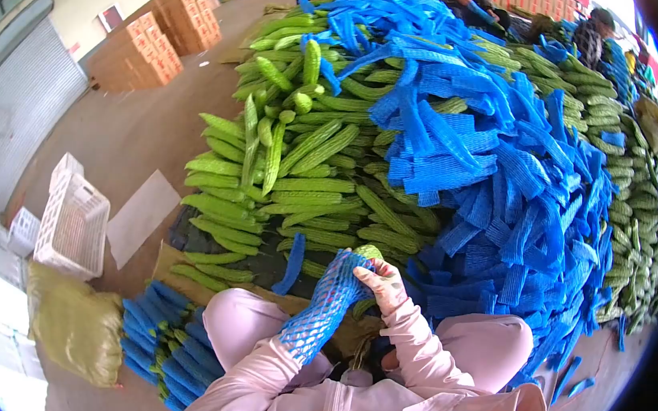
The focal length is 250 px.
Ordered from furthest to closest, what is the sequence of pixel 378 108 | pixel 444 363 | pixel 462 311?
1. pixel 378 108
2. pixel 462 311
3. pixel 444 363

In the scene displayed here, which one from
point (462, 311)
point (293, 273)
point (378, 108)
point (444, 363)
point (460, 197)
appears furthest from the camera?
point (293, 273)

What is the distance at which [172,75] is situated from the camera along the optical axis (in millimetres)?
1838

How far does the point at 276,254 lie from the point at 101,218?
1.25m

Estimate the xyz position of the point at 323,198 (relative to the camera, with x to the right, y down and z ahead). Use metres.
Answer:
(-0.018, -0.023, 0.779)

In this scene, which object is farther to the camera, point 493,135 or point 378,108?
point 378,108

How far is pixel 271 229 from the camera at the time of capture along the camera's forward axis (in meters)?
0.90

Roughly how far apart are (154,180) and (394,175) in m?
1.28

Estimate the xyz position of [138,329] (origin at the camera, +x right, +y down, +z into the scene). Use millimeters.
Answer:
(-688, 487, 624)

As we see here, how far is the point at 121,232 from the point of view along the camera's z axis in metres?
1.00

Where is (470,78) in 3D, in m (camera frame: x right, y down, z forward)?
(0.408, -0.339, 0.536)

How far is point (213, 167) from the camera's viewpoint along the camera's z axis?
781 mm

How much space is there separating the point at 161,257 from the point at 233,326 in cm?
75.4

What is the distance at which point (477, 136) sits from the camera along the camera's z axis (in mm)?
534

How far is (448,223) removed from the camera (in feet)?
2.23

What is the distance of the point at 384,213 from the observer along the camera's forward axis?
2.440 ft

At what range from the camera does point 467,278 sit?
0.53 metres

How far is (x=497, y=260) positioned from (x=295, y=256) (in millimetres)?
625

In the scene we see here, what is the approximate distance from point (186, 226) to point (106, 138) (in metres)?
1.44

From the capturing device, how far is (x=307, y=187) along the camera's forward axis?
78.3 centimetres

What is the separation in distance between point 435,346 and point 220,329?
382 millimetres

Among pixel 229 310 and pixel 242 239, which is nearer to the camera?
pixel 229 310

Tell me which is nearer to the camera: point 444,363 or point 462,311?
point 444,363
